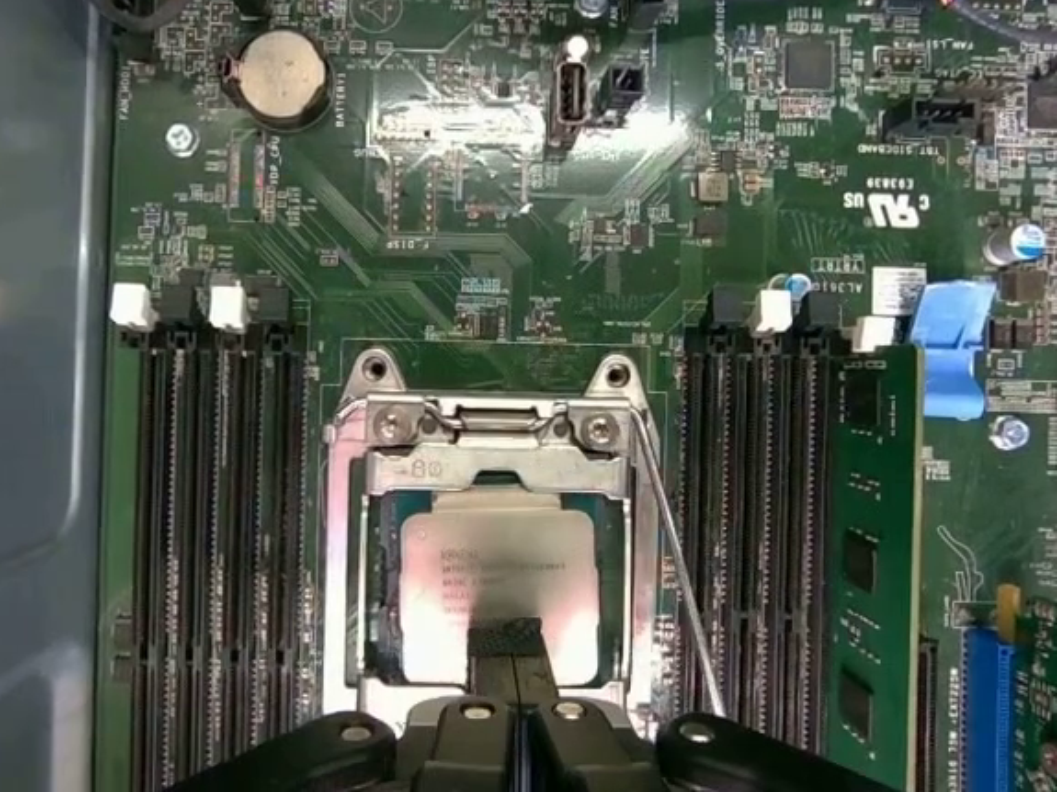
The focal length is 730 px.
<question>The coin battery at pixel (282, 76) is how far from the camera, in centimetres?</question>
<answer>16.3cm</answer>
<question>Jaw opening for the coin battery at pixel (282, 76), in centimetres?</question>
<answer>2.3cm</answer>
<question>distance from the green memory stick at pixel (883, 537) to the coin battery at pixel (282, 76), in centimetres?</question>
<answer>16.1cm</answer>
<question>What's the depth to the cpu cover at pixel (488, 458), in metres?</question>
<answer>0.162m</answer>
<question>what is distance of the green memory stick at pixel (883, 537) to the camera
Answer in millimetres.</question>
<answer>145mm</answer>
